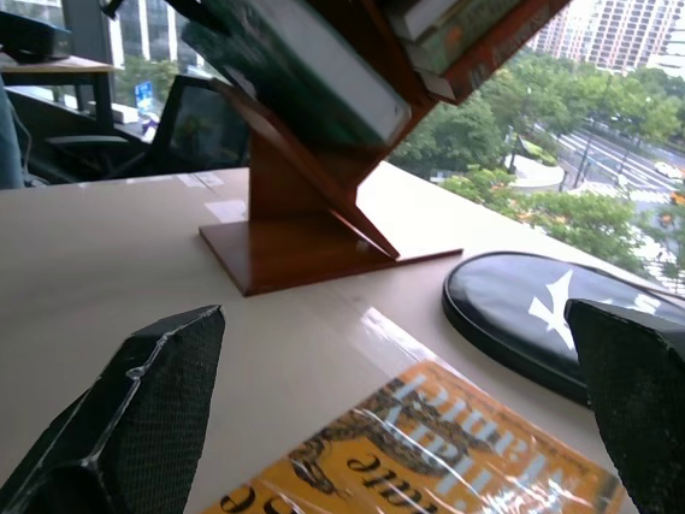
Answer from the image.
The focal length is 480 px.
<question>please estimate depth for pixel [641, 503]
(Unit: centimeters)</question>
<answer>From where the picture was taken, pixel [641, 503] is about 7.6 centimeters away.</answer>
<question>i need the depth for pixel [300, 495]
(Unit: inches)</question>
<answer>Pixel [300, 495] sits 9.7 inches from the camera.</answer>
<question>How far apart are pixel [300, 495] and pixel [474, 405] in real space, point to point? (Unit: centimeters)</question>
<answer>The vector from pixel [300, 495] to pixel [474, 405] has a length of 14.3 centimeters.</answer>
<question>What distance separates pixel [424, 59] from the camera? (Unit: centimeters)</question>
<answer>The camera is separated from pixel [424, 59] by 34.9 centimeters.</answer>
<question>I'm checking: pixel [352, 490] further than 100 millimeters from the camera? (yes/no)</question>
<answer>yes</answer>
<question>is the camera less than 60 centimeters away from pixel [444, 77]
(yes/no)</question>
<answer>yes</answer>
